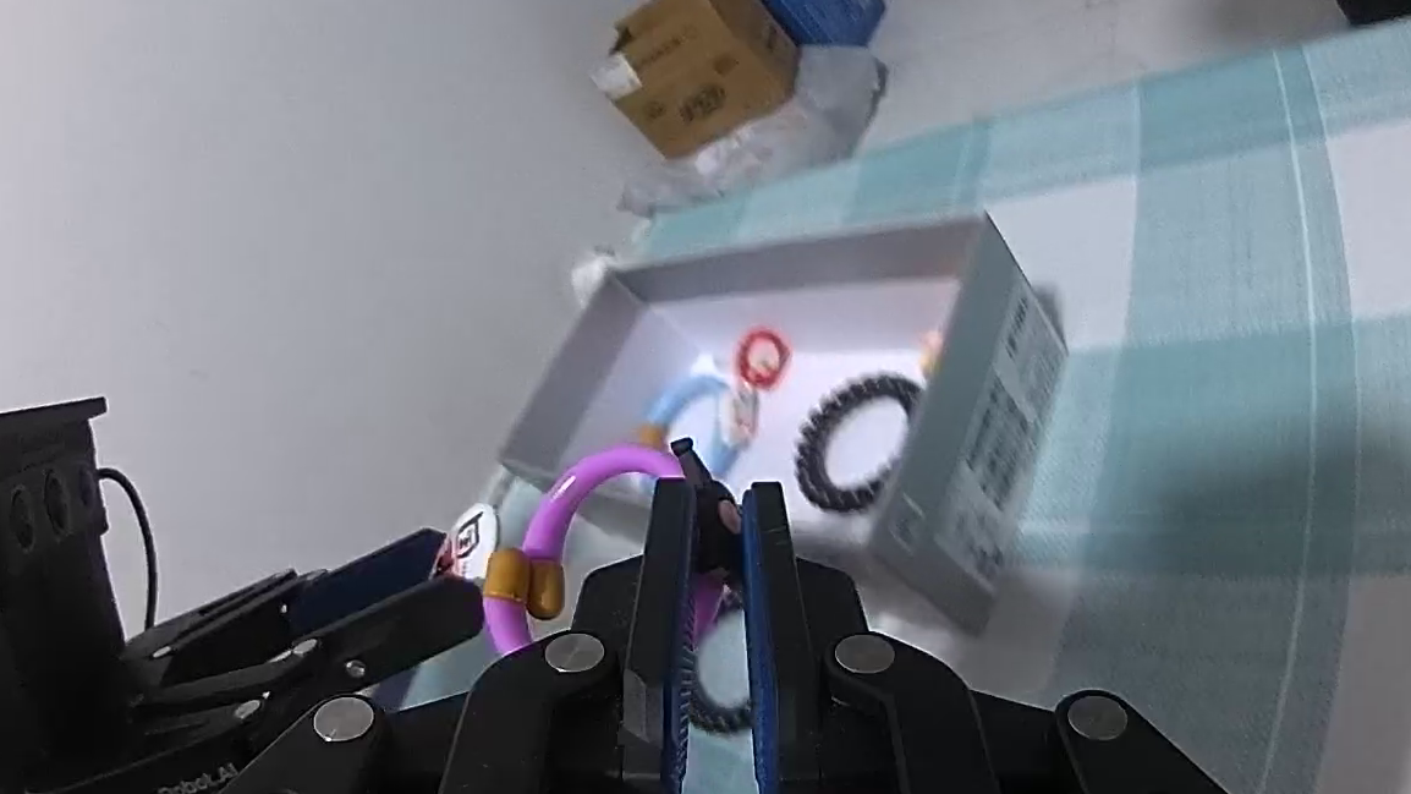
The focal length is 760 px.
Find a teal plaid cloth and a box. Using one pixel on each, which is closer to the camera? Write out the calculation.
Teal plaid cloth: pixel (1312, 514), depth ≈ 13.5 cm
Box: pixel (701, 61), depth ≈ 115.1 cm
Comparison: 13.5 < 115.1
Closer: teal plaid cloth
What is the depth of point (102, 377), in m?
0.74
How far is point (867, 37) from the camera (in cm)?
139.7
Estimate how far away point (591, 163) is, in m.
1.29
